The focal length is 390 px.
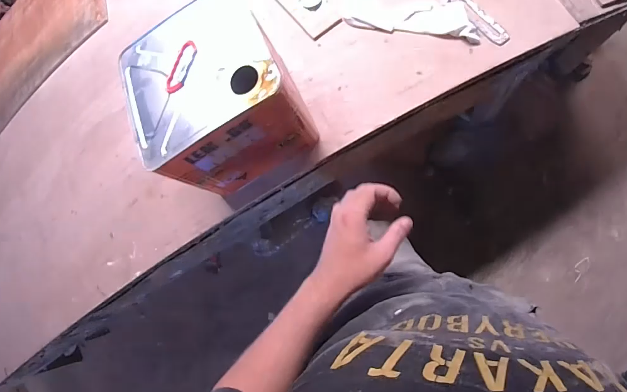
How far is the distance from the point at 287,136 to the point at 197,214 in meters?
0.264

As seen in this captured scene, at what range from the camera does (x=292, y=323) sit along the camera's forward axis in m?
0.427

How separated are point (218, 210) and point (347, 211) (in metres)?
0.408

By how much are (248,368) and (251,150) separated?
0.344 m

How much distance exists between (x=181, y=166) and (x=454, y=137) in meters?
1.212

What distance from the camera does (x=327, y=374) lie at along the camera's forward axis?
271 mm

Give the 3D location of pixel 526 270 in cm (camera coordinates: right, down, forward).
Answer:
(84.5, 30.7, 136.8)

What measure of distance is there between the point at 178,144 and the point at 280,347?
0.295 m

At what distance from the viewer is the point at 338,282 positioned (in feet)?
1.400

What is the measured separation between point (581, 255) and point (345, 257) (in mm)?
1392

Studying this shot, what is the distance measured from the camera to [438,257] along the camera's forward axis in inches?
57.35

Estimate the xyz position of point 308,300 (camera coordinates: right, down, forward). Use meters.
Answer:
(-0.008, 0.118, 0.433)

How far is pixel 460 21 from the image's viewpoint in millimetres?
696

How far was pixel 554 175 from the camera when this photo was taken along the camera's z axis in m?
1.408

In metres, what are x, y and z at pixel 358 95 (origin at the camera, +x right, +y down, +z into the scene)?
(0.082, -0.195, 0.734)

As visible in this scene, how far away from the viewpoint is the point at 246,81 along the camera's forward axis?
50.6 centimetres

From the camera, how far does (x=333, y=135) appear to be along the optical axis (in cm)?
73.4

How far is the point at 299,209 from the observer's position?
1.505 meters
